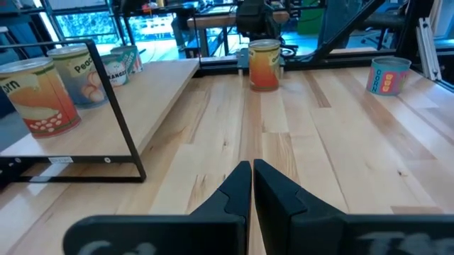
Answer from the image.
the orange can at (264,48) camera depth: 46.4cm.
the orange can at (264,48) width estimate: 6.3cm.
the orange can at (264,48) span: 10.5cm.
